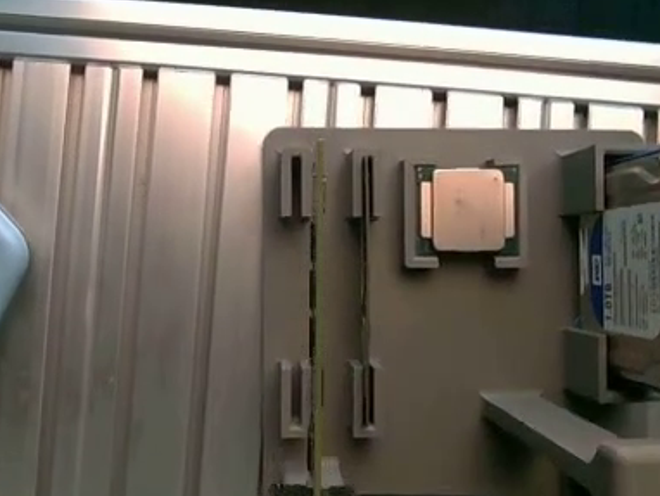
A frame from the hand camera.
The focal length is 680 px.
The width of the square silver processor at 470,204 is 4.7 cm.
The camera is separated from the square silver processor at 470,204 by 35.1 cm.
